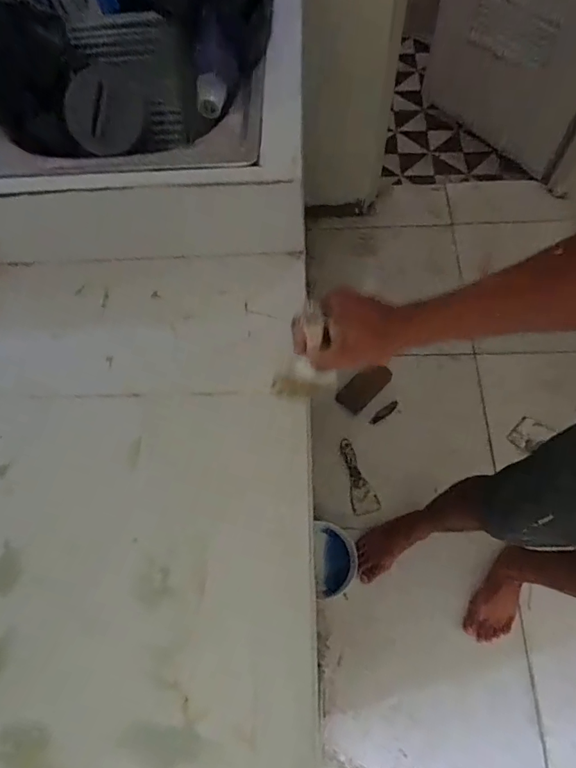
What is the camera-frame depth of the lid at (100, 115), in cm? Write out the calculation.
Opposite edges: (105, 62), (105, 156)
True span parallel to the image plane ≈ 12.0 cm
Apparent span = 156 − 62 = 94 px
Focal length ≈ 450 px
Depth = focal length × true span ÷ apparent span = 450 × 12.0 ÷ 94 = 57.4 cm
